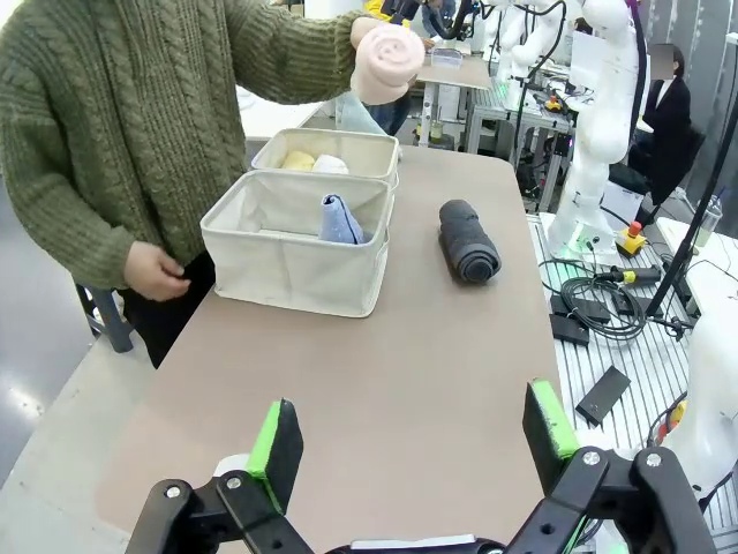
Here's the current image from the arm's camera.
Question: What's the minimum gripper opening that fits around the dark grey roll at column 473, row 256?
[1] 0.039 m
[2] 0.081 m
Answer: 2

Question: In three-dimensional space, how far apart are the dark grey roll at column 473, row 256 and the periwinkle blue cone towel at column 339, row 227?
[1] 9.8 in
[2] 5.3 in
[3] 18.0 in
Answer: 1

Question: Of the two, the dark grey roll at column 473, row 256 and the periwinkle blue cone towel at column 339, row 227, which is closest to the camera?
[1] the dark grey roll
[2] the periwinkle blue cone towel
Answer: 2

